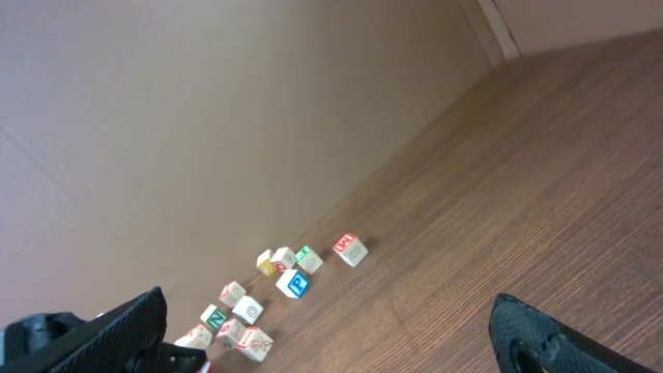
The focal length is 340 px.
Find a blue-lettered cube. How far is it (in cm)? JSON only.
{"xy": [293, 283], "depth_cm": 48.9}
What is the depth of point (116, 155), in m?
0.532
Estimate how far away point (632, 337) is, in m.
0.206
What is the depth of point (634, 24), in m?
0.453
